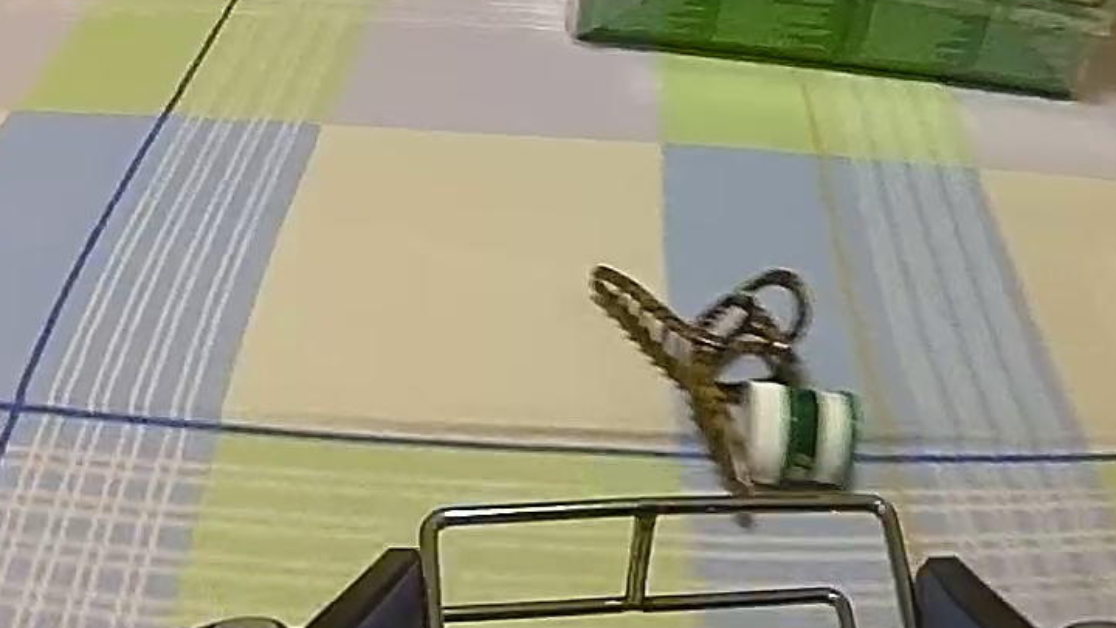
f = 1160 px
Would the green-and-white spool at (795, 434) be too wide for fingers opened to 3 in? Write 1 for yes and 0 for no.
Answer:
0
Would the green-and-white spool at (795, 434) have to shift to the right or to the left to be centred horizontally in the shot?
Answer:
left
